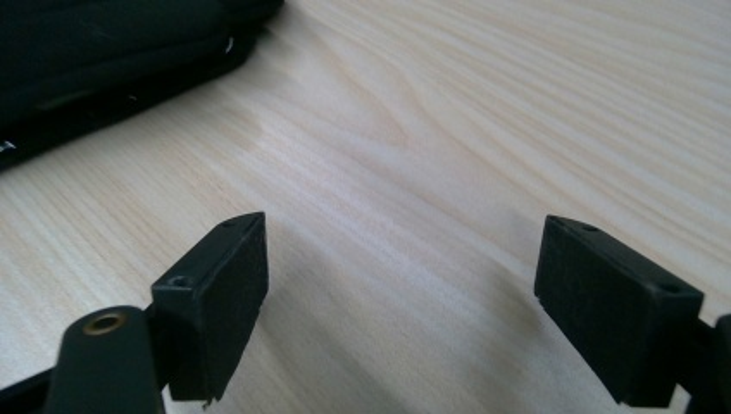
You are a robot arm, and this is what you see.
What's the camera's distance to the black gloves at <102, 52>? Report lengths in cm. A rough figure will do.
Roughly 13 cm from the viewpoint.
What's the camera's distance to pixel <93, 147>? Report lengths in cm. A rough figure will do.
Roughly 13 cm from the viewpoint.
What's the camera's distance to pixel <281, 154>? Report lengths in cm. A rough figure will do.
Roughly 13 cm from the viewpoint.
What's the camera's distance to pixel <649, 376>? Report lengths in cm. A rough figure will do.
Roughly 6 cm from the viewpoint.
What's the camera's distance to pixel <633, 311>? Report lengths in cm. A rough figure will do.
Roughly 6 cm from the viewpoint.
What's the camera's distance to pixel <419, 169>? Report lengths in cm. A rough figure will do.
Roughly 13 cm from the viewpoint.
